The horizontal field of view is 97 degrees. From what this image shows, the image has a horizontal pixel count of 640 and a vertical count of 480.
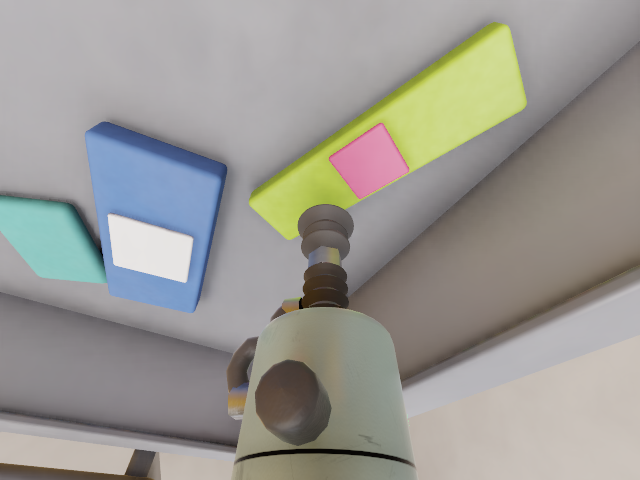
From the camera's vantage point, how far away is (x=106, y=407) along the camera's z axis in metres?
0.218

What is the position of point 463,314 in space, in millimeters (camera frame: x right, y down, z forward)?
(66, 34, 129)

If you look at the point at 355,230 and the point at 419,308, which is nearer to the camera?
the point at 419,308

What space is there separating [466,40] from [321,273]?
10.4cm

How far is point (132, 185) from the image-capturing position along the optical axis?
5.47 inches

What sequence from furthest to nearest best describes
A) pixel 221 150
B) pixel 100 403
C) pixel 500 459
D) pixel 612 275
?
pixel 500 459, pixel 100 403, pixel 221 150, pixel 612 275

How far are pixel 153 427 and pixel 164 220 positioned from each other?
0.182 meters

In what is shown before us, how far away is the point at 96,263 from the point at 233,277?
8.9 cm

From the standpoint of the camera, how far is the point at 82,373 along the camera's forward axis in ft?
0.733

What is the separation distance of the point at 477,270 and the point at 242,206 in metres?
0.129

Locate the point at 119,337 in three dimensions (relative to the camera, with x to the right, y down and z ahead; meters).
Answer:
(-0.179, 0.087, 0.251)

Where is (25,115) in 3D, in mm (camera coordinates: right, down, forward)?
(-139, -59, 133)

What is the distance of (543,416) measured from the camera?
1447mm

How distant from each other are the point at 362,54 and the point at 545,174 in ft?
0.304

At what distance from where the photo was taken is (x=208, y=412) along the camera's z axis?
251mm

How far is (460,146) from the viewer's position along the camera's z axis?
0.455ft

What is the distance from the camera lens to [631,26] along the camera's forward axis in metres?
0.106

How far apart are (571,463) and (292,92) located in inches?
77.94

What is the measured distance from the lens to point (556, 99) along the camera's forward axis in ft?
0.405

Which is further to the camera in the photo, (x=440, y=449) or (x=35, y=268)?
(x=440, y=449)

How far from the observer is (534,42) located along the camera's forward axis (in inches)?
4.33

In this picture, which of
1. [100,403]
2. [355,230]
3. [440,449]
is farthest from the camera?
[440,449]
